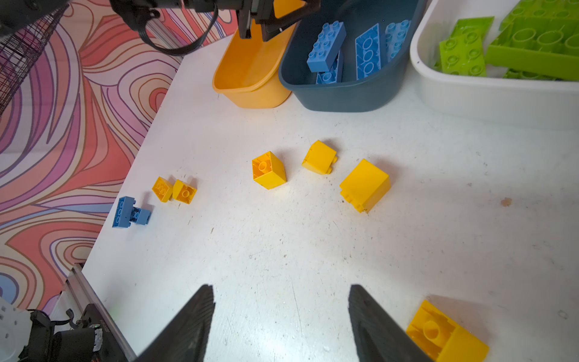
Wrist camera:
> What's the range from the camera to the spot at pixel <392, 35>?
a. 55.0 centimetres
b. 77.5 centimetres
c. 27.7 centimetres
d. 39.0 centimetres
c
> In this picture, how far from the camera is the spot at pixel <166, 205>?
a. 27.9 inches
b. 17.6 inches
b
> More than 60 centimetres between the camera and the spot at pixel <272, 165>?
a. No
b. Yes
a
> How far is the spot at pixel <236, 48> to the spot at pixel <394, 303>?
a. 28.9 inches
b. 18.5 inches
b
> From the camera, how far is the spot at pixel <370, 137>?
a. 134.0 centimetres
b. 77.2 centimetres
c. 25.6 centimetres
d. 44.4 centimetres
c
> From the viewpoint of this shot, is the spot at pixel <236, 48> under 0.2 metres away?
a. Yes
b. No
b
